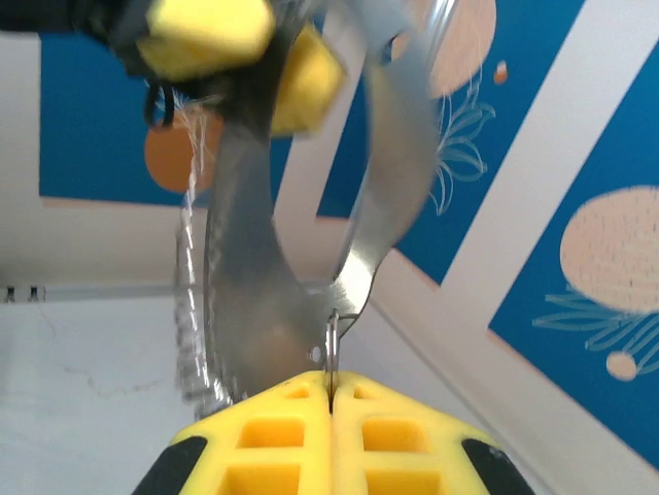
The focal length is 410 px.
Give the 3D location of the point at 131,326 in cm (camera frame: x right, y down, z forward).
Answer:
(-30.7, 12.3, 63.1)

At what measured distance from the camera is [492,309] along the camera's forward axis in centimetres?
71.6

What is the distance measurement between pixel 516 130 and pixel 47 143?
74.6 centimetres

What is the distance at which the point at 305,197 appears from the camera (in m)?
0.895

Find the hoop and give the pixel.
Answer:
[257,299]

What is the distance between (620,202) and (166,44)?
2.046 ft

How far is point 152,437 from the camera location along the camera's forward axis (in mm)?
481

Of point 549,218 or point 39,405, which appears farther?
point 549,218

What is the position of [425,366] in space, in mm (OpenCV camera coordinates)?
(190, 230, 782)

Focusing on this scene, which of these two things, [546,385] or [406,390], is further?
[406,390]

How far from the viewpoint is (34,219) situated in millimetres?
645

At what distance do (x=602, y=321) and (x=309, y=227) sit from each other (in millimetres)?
593

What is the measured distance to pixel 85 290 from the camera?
704mm

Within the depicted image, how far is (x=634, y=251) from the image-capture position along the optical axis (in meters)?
0.543

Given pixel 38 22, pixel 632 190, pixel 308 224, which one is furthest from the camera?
pixel 308 224

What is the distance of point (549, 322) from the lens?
63.3 cm

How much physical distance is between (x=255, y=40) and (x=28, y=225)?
0.691 meters

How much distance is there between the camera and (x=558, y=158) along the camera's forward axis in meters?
0.627
